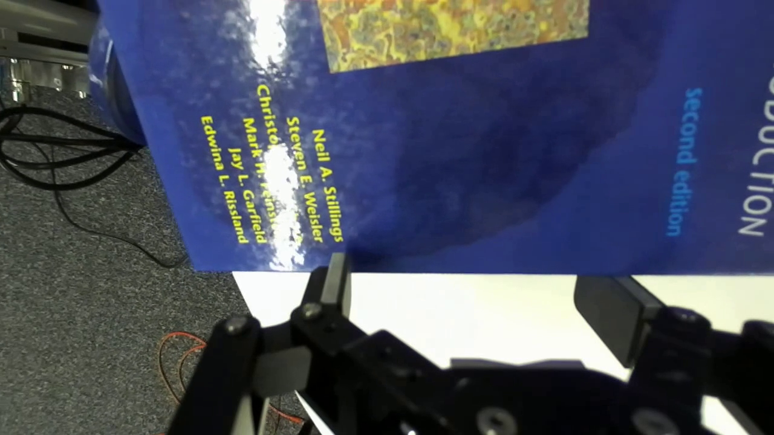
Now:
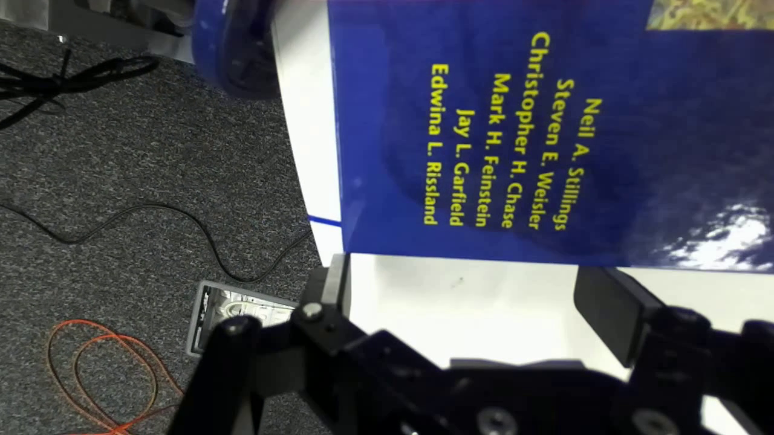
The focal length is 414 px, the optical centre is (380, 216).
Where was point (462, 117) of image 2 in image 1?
[234, 154]
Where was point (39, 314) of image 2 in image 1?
[151, 327]
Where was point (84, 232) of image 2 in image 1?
[179, 257]
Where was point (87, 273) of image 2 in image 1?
[184, 292]
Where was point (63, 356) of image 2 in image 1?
[171, 363]
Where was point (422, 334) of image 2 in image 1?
hidden
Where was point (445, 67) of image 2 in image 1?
[210, 118]
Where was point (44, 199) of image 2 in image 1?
[149, 231]
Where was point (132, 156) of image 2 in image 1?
hidden
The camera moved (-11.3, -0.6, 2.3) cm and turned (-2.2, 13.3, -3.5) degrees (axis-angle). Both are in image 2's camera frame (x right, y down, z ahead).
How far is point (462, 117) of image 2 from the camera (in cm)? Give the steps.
Same point in image 1: (234, 154)
Lens distortion: small
With the camera's turn undone = (234, 154) rotated by (2.2, -13.3, 3.5) degrees = (118, 116)
Parallax in x = 118 − 462 = -344 px
Pixels from centre = 118 − 380 = -262 px
Depth = (focal length × move right − pixels from centre × move ahead) / parallax = (414 × (-11.3) − (-262) × 2.3) / (-344) = (-4678.2 − (-602.6)) / (-344) = -4075.6 / (-344) = 11.8 cm
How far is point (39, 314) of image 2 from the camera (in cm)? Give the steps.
Same point in image 1: (151, 327)
Lens distortion: small
With the camera's turn undone = (151, 327) rotated by (2.2, -13.3, 3.5) degrees = (0, 309)
Parallax in x = 0 − 39 = -39 px
Pixels from centre = 0 − 380 = -380 px
Depth = (focal length × move right − pixels from centre × move ahead) / parallax = (414 × (-11.3) − (-380) × 2.3) / (-39) = (-4678.2 − (-874)) / (-39) = -3804.2 / (-39) = 97.5 cm
